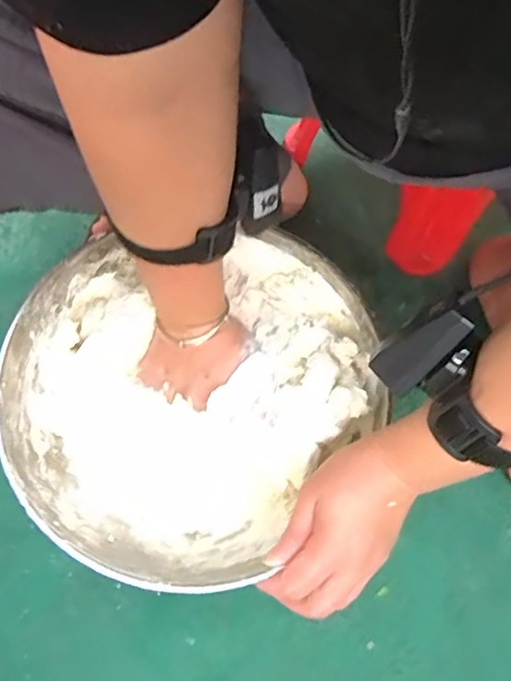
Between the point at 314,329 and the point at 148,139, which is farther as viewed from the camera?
the point at 314,329

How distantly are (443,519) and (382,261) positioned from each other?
0.872ft

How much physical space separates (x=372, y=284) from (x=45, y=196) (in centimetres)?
33.4

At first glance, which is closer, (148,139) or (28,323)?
(148,139)

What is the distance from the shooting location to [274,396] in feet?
1.441

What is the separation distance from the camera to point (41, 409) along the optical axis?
493mm

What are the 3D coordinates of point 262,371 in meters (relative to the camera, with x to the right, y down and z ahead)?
(0.006, 0.024, 0.441)

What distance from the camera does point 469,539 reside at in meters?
0.493

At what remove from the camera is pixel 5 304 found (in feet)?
1.855

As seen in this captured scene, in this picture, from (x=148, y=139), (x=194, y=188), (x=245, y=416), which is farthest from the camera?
(x=245, y=416)

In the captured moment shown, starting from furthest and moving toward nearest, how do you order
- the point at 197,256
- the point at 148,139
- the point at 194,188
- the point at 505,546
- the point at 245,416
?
the point at 505,546 > the point at 245,416 > the point at 197,256 > the point at 194,188 > the point at 148,139

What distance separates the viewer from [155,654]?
1.452 feet

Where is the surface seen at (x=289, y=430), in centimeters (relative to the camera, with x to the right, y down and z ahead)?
(2.6, 7.0, 43.9)

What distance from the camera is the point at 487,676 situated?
44.6 centimetres

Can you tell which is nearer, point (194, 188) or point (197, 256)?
point (194, 188)

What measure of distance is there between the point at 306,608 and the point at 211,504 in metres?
0.139

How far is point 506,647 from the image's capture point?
45.4 centimetres

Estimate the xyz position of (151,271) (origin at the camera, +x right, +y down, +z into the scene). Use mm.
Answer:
(-79, -53, 429)

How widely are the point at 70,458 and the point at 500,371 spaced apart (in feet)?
1.185

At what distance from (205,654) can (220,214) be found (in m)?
0.344

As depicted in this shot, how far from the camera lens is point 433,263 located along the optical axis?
0.584 metres

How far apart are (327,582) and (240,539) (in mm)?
115

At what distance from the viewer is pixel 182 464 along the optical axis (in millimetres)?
509
